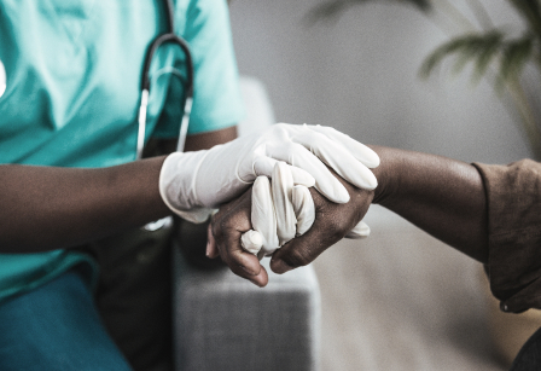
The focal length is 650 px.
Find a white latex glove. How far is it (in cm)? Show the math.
Pixel: (261, 160)
Endpoints: (160, 181), (374, 152)
Size in pixels = sqrt((374 - 160)^2 + (181 - 152)^2) = 216 px
Real size: about 22.0 cm
Distance = focal length * real size / size in pixels = 650 * 22.0 / 216 = 66.2 cm
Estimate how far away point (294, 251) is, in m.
0.634
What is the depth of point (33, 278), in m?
0.757
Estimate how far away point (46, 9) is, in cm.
72.9
